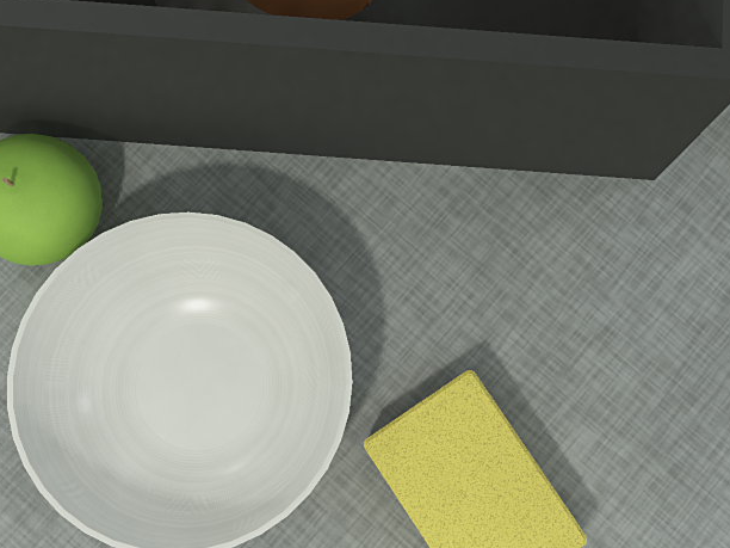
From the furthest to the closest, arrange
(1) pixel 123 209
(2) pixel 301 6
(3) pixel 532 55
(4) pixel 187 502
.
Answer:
(1) pixel 123 209, (4) pixel 187 502, (2) pixel 301 6, (3) pixel 532 55

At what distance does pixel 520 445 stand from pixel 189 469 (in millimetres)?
184

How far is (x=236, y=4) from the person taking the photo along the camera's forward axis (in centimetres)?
58.8

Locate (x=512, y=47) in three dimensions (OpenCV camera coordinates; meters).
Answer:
(0.064, -0.098, 0.448)

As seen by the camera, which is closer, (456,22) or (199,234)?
(199,234)

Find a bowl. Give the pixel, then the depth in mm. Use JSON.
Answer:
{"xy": [179, 385], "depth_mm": 593}

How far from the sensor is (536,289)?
601 millimetres

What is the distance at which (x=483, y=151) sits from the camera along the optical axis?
580 mm

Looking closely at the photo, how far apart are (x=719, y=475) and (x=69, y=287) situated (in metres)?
0.375

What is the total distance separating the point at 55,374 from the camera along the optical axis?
1.871ft

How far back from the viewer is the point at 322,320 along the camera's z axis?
56.3 centimetres

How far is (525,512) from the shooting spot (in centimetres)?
54.9

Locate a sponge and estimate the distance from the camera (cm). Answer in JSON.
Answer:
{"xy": [471, 479], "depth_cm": 55.3}

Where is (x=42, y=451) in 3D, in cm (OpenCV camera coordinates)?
(-16.7, 9.2, 54.9)

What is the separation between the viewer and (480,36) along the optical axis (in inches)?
17.68

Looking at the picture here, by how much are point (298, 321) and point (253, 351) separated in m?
0.035

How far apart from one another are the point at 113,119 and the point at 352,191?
14.0cm

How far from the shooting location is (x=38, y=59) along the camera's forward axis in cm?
49.3
